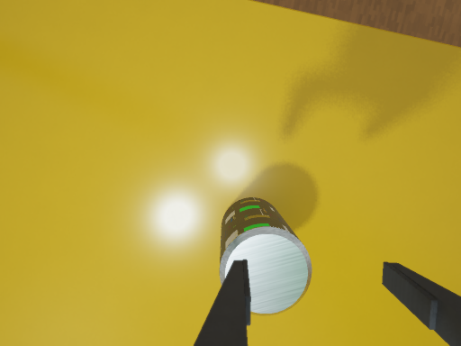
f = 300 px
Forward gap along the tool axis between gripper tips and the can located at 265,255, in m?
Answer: 0.07 m
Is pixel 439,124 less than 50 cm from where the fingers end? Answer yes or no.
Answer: Yes
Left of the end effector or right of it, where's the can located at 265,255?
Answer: Left
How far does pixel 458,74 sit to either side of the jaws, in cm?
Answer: 20 cm right
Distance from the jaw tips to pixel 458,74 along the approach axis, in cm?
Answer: 20 cm
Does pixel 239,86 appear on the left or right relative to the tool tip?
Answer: Left
